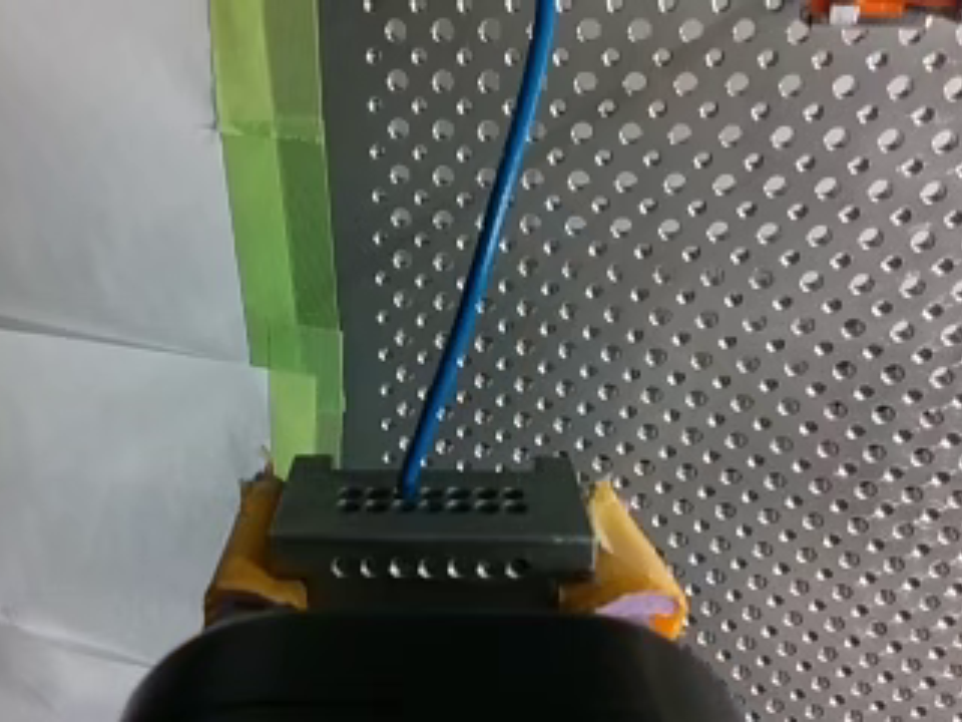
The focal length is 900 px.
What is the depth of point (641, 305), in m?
0.411
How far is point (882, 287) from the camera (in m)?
0.383
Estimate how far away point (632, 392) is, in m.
0.430
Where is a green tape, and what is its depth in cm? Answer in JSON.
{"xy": [257, 37], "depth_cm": 39.7}
